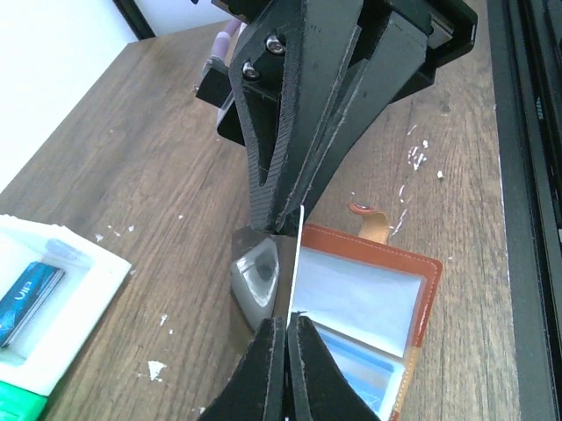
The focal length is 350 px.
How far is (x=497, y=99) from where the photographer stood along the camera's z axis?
1.105 ft

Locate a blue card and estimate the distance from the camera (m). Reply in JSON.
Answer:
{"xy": [26, 294], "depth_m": 0.370}

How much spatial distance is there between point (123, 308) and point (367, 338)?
23.5 cm

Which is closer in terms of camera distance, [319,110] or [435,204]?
[319,110]

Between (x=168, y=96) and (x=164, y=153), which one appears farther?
(x=168, y=96)

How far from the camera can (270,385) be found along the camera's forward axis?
2.34 inches

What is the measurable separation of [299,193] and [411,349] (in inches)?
6.58

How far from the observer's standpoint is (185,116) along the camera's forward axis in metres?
0.506

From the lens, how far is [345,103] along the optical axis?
0.362 feet

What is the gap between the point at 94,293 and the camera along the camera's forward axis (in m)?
0.306

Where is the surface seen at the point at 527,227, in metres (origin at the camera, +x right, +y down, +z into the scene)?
(0.183, 0.011, 0.257)

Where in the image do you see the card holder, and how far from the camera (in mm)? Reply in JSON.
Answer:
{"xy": [423, 289], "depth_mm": 224}

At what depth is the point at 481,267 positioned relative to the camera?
0.810 feet

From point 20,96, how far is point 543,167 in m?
0.752

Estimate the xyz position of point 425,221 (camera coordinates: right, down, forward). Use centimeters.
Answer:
(11.6, 0.7, 28.2)

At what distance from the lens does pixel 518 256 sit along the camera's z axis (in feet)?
0.809

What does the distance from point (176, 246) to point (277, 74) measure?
26.6 cm

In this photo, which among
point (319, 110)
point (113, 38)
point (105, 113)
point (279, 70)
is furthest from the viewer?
point (113, 38)

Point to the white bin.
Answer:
(88, 263)

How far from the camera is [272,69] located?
0.128 meters
